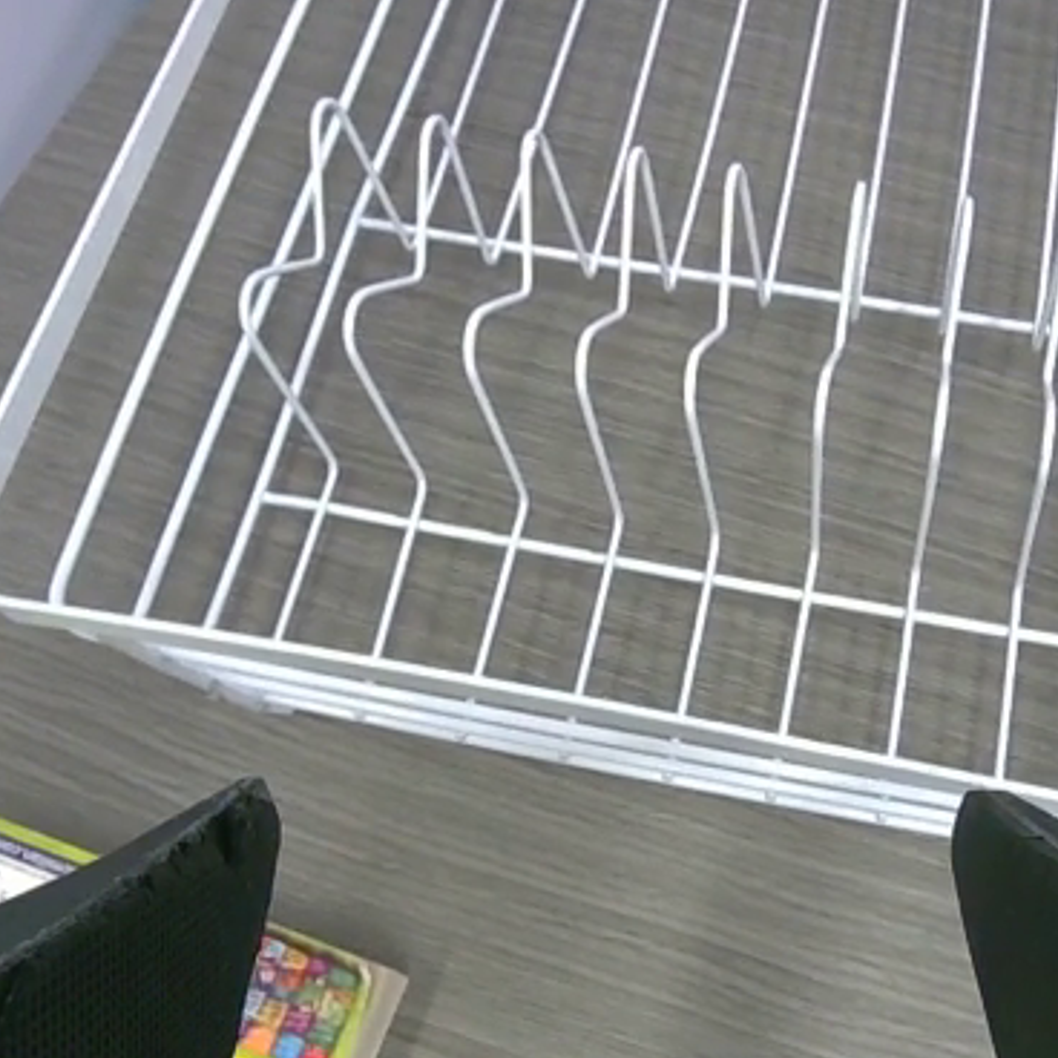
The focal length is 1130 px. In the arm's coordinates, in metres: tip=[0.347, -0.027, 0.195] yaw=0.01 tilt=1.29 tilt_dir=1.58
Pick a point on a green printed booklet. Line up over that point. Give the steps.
Green printed booklet: at (320, 1004)
Spot straight below the gripper: (619, 1003)
Offset right in the image ≈ -0.077 m
Offset up in the image ≈ -0.003 m
Image right, in the arm's axes = (cos(yaw), sin(yaw)) = (cos(0.01), sin(0.01)) = (1.000, 0.010)
Image up, in the arm's axes = (-sin(yaw), cos(yaw)) = (-0.010, 1.000)
Move = offset right × image right + offset up × image up = -0.077 × (1.000, 0.010) + (-0.003) × (-0.010, 1.000) = (-0.077, -0.004) m
Target = tip + move = (0.347, -0.027) + (-0.077, -0.004) = (0.270, -0.031) m
Distance to move = √((-0.077)² + (-0.004)²) = 0.077 m
Already lined up (within 0.02 m)? 0.077 ≥ 0.02, so no
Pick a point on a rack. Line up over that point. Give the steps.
Rack: at (691, 409)
Spot straight below the gripper: (619, 1003)
Offset right in the image ≈ 0.022 m
Offset up in the image ≈ 0.188 m
Image right, in the arm's axes = (cos(yaw), sin(yaw)) = (cos(0.01), sin(0.01)) = (1.000, 0.010)
Image up, in the arm's axes = (-sin(yaw), cos(yaw)) = (-0.010, 1.000)
Move = offset right × image right + offset up × image up = 0.022 × (1.000, 0.010) + 0.188 × (-0.010, 1.000) = (0.020, 0.188) m
Target = tip + move = (0.347, -0.027) + (0.020, 0.188) = (0.367, 0.161) m
Distance to move = √(0.020² + 0.188²) = 0.189 m
Already lined up (within 0.02 m)? 0.189 ≥ 0.02, so no
